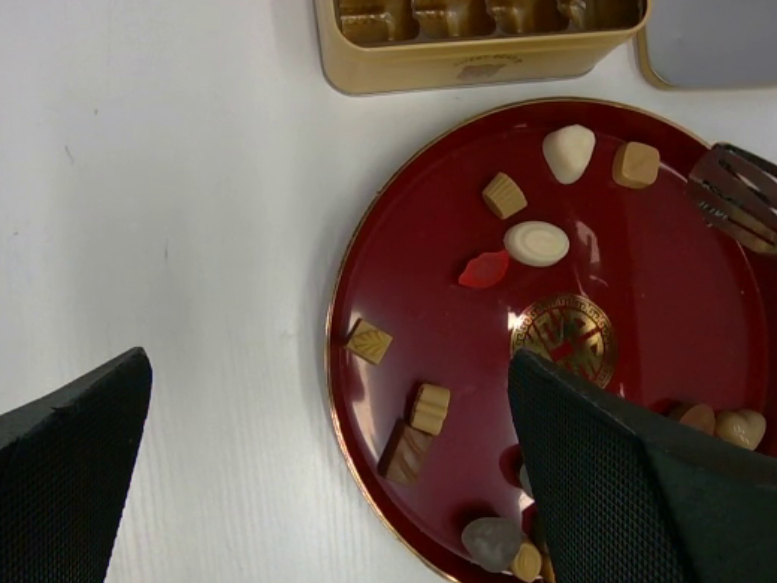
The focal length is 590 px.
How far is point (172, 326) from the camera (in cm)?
33.9
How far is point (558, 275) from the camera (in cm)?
36.3
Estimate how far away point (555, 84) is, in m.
0.374
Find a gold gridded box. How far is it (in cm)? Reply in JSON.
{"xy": [419, 9], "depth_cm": 35.0}
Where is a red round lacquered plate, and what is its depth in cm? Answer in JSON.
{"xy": [685, 316], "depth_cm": 37.2}
